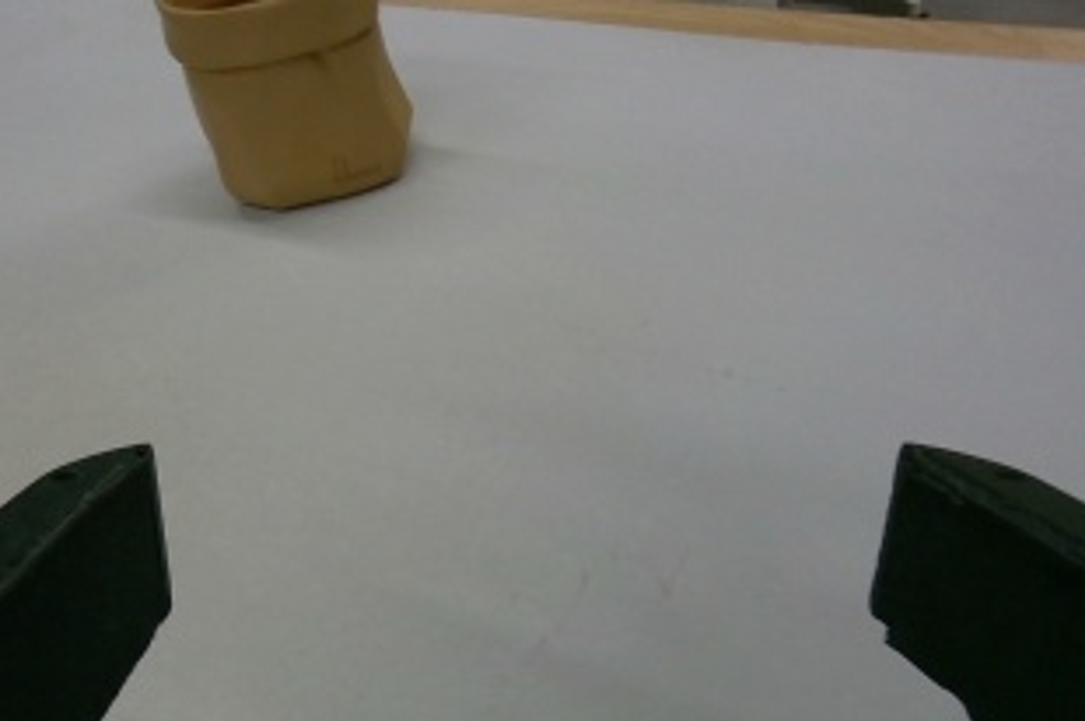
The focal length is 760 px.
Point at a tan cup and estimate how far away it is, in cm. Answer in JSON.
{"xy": [295, 85], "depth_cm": 26.0}
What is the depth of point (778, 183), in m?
0.276
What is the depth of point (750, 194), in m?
0.273
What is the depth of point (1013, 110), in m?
0.294
